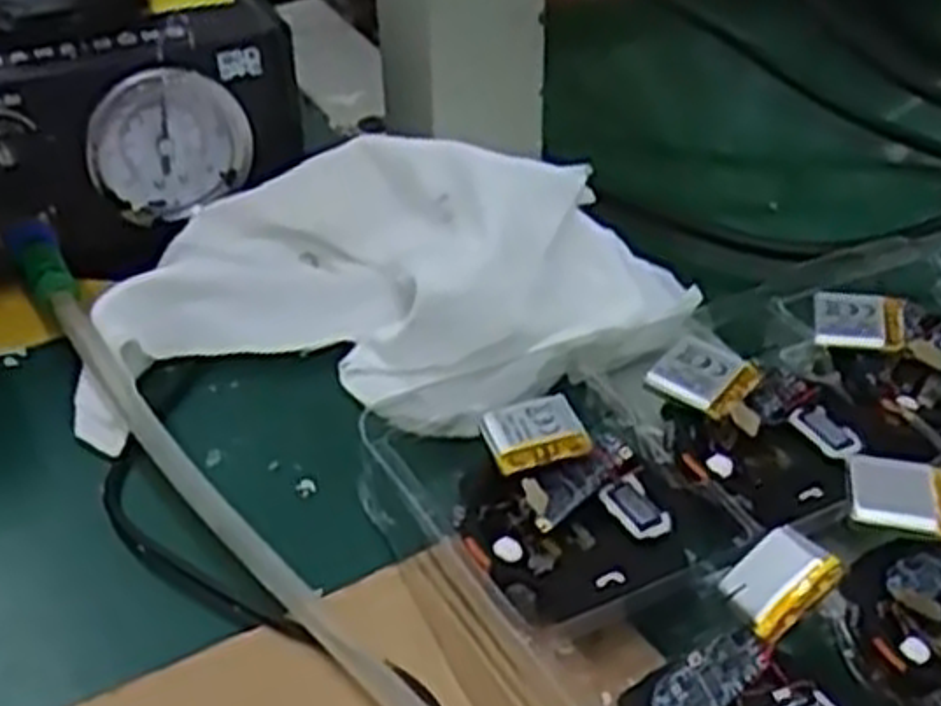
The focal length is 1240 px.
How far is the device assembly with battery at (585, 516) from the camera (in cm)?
27.5
